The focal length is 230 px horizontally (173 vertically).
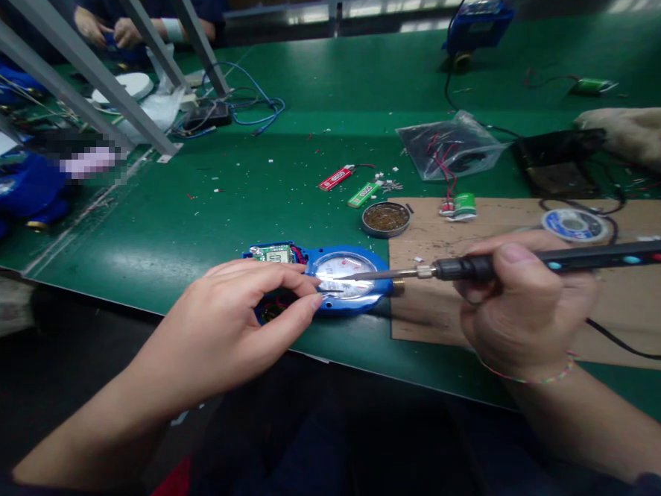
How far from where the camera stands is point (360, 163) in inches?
18.22

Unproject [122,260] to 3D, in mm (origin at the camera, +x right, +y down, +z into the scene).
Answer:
(-366, 29, 356)

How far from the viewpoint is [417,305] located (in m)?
0.308

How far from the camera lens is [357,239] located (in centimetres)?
36.8

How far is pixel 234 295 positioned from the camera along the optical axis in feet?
0.411

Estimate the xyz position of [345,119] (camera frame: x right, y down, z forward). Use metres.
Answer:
(0.031, -0.386, 0.544)

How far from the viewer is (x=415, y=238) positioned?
36.3cm

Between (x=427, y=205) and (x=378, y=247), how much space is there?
128 mm

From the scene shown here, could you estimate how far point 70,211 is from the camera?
0.428 metres

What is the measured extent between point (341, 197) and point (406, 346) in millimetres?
307

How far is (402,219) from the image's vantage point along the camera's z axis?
0.357 metres

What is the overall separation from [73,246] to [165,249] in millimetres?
212

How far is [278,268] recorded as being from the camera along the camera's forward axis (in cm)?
15.7

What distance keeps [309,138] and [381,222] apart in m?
0.333

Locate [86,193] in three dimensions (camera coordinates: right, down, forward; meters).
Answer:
(-0.564, -0.169, 0.457)

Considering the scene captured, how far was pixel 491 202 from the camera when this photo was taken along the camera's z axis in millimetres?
401
